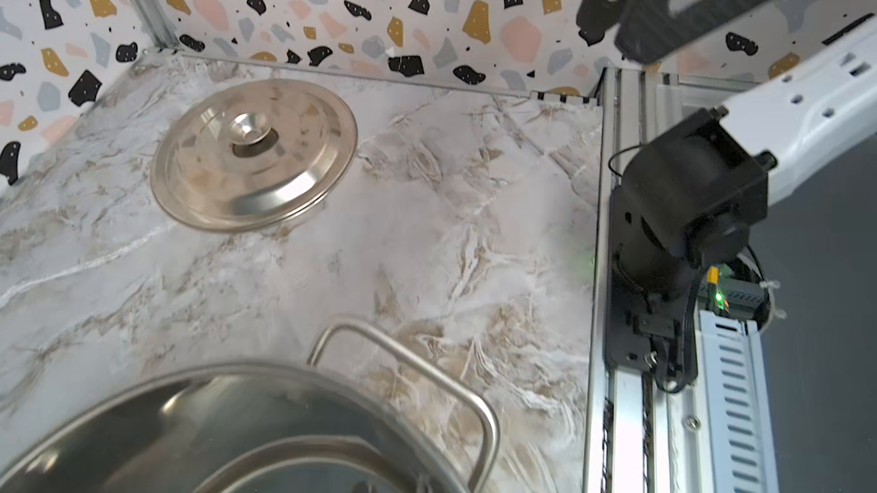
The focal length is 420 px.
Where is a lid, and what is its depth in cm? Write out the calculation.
Pixel: (255, 155)
Opposite edges: (152, 188), (354, 120)
Size in pixels = √((354 - 152)² + (188 - 120)²) = 213 px
Physical size ≈ 25.9 cm
Depth = focal length · physical size / size in pixels = 420 · 25.9 / 213 = 51.1 cm
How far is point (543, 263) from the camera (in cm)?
42.6
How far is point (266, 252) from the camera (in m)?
0.454
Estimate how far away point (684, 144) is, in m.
0.301
